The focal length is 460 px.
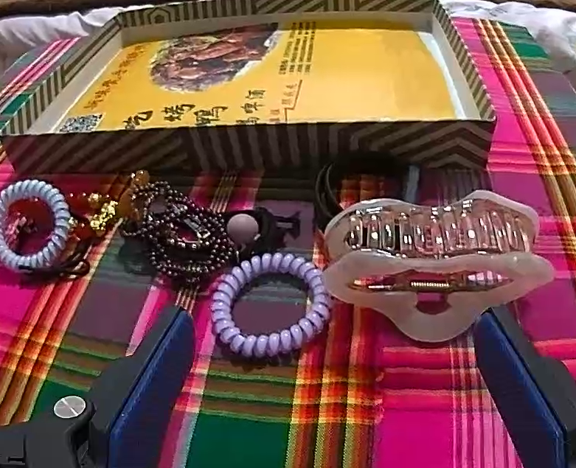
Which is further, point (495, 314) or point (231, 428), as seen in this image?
point (231, 428)

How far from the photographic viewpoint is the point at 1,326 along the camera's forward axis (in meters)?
0.202

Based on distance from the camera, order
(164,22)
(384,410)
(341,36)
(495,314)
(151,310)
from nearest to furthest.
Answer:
(495,314) → (384,410) → (151,310) → (341,36) → (164,22)

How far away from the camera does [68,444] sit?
68 millimetres

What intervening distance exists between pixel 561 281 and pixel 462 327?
6.1 cm

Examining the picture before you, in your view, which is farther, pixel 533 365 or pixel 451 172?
pixel 451 172

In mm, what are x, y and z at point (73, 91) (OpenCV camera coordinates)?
(-192, -120, 355)

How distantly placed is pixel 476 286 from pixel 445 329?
2.2 cm

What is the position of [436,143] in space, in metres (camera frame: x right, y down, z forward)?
(0.081, -0.049, 0.236)

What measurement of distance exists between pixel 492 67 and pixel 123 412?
37.0 centimetres

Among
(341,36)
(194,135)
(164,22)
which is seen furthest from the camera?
(164,22)

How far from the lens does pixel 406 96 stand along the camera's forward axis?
305 mm

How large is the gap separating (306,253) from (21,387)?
0.508 feet

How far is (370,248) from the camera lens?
0.161 m

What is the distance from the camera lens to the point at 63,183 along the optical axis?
28.0 centimetres

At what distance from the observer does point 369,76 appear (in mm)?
328

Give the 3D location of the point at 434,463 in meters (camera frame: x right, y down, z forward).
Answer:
(0.051, 0.084, 0.143)

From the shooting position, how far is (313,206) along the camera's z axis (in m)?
0.242

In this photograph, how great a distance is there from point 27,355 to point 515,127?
0.323m

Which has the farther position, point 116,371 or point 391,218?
point 391,218

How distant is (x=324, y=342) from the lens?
7.30 inches

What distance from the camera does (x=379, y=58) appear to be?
1.141 feet

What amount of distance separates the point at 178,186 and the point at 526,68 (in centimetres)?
29.9
